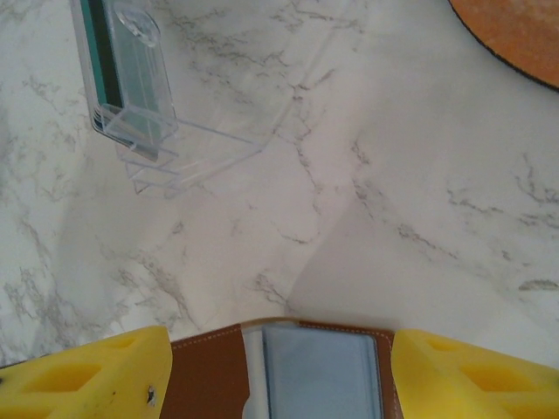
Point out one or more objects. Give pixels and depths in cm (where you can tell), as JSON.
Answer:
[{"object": "clear sleeve", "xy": [144, 96]}, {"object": "card holder", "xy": [214, 371]}, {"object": "teal card", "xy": [105, 52], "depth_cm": 16.6}, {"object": "blue-grey card", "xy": [319, 371], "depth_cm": 19.2}]

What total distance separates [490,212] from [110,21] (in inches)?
8.17

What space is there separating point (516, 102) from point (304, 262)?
0.13 m

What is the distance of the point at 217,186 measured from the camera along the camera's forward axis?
9.60 inches

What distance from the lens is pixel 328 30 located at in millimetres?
199

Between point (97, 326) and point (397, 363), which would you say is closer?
point (397, 363)

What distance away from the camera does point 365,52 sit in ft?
0.61

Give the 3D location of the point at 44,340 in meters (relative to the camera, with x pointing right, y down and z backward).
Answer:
(-0.264, 0.145, -0.383)

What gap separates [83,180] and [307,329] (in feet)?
0.90

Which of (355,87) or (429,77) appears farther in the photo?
(355,87)

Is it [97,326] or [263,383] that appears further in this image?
[97,326]

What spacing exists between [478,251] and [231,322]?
158 millimetres

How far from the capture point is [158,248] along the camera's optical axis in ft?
0.91

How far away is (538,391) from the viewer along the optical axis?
0.06 m

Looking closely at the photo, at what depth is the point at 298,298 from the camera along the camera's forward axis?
0.21 m

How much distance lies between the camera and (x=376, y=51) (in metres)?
0.18

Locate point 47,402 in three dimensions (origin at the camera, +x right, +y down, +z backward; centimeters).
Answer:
(-3.9, 3.2, -5.8)

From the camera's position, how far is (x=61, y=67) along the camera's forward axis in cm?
37.2
